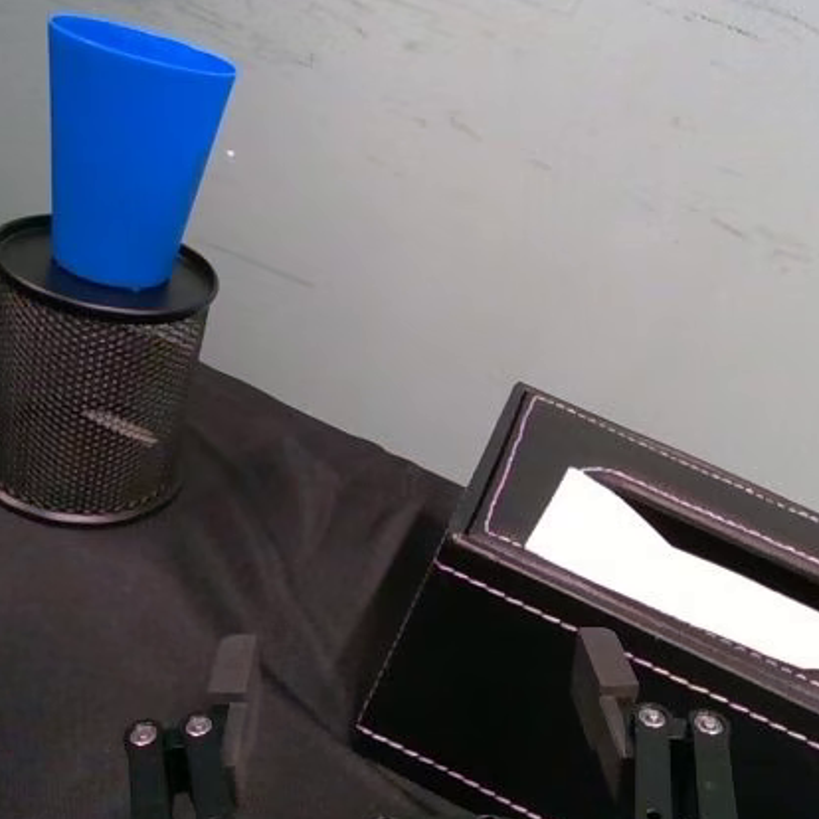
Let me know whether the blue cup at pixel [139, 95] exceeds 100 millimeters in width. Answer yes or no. no
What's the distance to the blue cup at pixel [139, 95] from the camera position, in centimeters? approximately 24.2 centimeters
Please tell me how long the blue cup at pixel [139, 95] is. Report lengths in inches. approximately 3.7 inches
